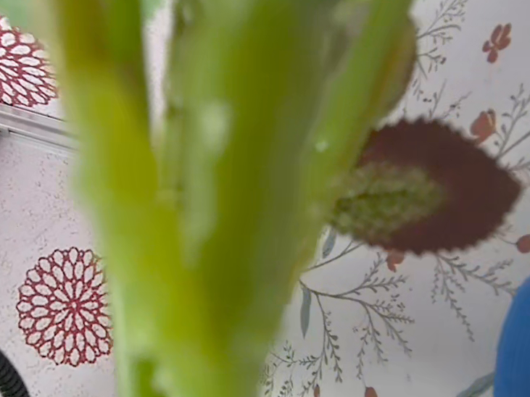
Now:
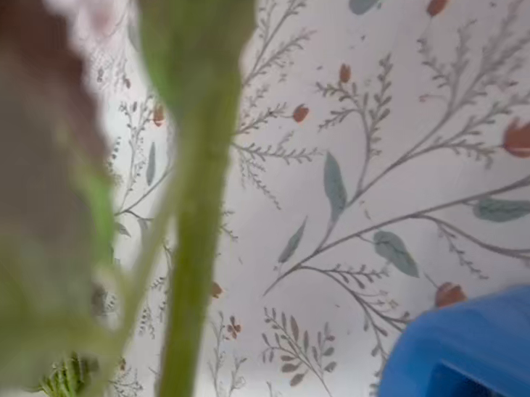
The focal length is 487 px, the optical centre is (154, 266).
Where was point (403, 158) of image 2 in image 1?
out of view
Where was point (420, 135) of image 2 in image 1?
out of view
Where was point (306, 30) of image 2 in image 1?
out of view
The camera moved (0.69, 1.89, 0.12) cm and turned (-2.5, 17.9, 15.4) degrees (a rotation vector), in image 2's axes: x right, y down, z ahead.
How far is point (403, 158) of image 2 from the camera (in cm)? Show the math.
Same point in image 1: out of view, so can't triangulate
Depth ≈ 18.5 cm
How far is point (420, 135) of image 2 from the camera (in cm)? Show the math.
Same point in image 1: out of view, so can't triangulate
Depth ≈ 17.9 cm
